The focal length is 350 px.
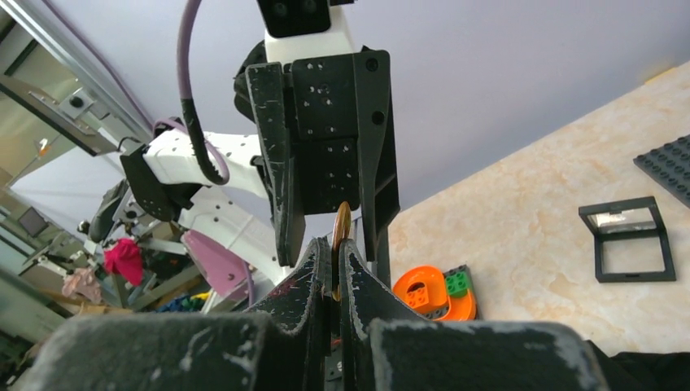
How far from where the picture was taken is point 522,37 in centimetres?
63.2

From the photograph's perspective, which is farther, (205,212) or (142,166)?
(205,212)

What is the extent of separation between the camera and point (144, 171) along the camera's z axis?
450 mm

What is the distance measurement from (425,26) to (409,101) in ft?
0.455

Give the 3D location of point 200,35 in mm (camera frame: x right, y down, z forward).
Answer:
(-275, -309, 664)

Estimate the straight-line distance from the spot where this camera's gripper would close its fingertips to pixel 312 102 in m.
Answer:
0.105

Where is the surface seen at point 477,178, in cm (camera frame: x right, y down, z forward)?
(26.3, -3.8, 69.9)

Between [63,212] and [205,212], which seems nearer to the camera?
[205,212]

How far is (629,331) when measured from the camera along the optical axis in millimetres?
356

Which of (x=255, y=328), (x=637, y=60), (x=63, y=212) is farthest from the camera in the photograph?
(x=63, y=212)

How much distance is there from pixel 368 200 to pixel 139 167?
38.8 cm

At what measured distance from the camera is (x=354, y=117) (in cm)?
21.7

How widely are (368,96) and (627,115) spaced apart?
23.40 inches

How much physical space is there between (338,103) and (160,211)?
38.3cm

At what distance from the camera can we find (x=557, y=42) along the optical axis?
634 mm

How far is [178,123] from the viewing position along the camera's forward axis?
1.513 ft

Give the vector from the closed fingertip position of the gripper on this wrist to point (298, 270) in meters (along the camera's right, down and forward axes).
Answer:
(-0.010, 0.001, -0.046)

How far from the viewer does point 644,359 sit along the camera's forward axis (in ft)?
1.061

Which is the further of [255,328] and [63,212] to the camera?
[63,212]

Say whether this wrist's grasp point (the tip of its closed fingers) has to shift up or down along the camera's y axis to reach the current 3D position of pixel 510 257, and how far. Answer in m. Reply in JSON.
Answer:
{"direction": "down", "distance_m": 0.067}

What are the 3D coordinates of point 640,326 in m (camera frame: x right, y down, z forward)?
(0.300, 0.130, 0.353)

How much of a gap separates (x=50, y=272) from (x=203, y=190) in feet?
10.735

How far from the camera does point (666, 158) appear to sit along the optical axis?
1.515ft

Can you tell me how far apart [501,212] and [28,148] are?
385.4cm

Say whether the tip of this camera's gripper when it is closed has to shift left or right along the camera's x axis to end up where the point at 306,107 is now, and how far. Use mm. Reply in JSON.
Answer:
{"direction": "left", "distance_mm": 20}

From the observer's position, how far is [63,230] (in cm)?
301.8

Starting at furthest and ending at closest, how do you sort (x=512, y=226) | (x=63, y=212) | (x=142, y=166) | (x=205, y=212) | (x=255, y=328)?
(x=63, y=212) → (x=512, y=226) → (x=205, y=212) → (x=142, y=166) → (x=255, y=328)
